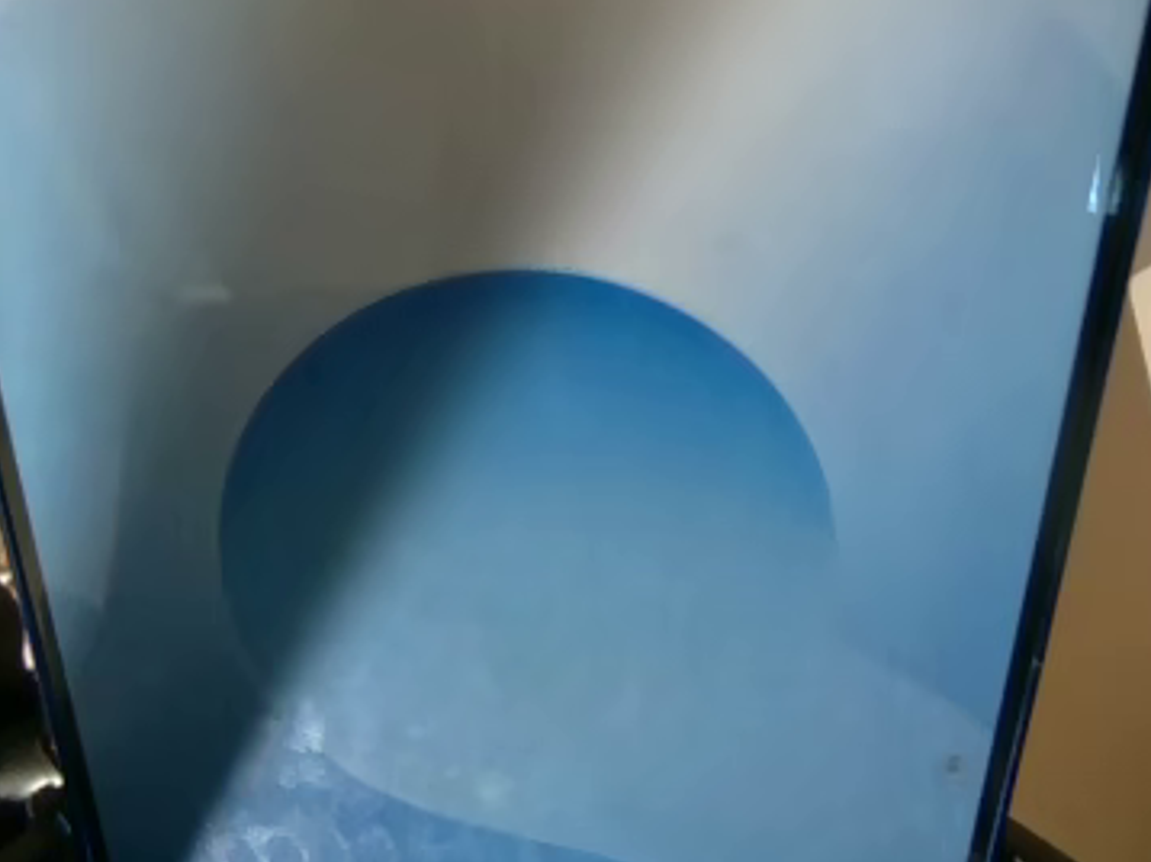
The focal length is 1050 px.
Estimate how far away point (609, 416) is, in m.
0.07
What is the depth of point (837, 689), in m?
0.08
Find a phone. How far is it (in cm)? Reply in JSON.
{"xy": [535, 262], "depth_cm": 6.8}
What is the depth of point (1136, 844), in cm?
86.8
